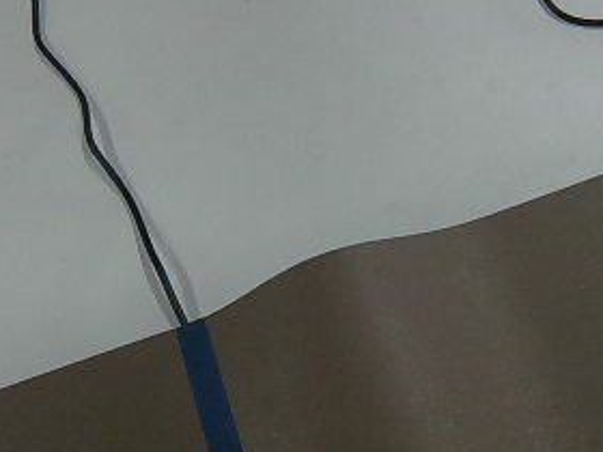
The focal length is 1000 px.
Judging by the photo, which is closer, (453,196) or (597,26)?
(453,196)

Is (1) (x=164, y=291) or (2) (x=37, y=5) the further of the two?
(2) (x=37, y=5)

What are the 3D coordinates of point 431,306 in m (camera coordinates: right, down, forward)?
(0.041, 0.025, 0.315)

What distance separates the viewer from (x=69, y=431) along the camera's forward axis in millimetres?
315

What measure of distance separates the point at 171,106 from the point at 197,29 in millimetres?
54

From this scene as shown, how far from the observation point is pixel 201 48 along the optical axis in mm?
553

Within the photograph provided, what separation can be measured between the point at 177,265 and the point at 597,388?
23.8 centimetres

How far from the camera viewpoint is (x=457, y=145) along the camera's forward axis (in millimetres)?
485

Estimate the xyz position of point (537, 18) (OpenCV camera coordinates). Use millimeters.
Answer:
(121, -106, 522)

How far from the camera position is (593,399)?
28.7cm

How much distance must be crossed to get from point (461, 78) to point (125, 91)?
0.574 feet

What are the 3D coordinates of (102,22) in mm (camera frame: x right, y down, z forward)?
(-107, -110, 577)

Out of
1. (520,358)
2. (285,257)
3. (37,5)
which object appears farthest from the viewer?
(37,5)

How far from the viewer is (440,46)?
52.3 centimetres

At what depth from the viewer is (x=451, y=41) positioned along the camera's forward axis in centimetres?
52.4

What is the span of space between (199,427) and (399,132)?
0.23m

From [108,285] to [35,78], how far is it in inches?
5.73

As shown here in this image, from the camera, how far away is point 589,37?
0.51m

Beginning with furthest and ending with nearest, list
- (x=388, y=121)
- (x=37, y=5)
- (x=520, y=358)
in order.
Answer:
(x=37, y=5), (x=388, y=121), (x=520, y=358)

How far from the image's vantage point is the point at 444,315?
0.31 meters

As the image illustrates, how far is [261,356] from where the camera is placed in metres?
0.32

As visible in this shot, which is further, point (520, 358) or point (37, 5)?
point (37, 5)

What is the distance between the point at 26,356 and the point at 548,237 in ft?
0.83
